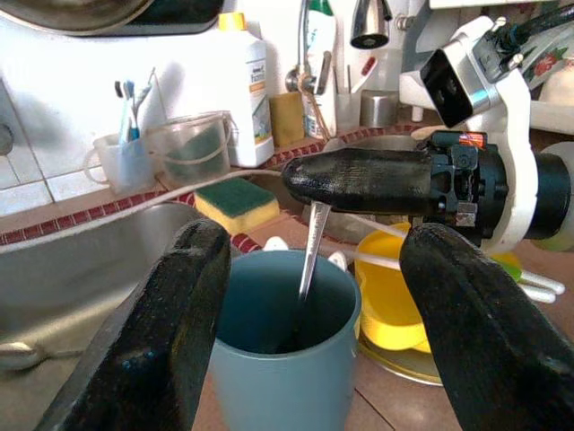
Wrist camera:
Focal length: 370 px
[request] Find out if the metal utensil at (309, 260) is farther than 30cm from the camera
(Y/N)
[reply] N
[request] What distance separates the metal utensil at (309, 260) from the surface at (543, 279) in centimeters? Tell me briefly.
[reply] It's about 13cm.
[request] How much distance separates the camera from the surface at (547, 109) in centimeters? Tell me briefly.
[reply] 54cm.
[request] distance camera the surface at (236, 364)
In centimeters, please. Tell me briefly.
[reply] Its depth is about 16cm.
[request] Let me know whether the surface at (130, 306) is farther from the camera than 3cm. (Y/N)
[reply] Y
[request] How far off is the surface at (486, 227) from whoever took this picture in centimeters? Tell me briefly.
[reply] The camera is 17cm from the surface at (486, 227).
[request] i need the depth for the surface at (443, 98)
In centimeters, please. Tell me briefly.
[reply] Looks like 19cm.
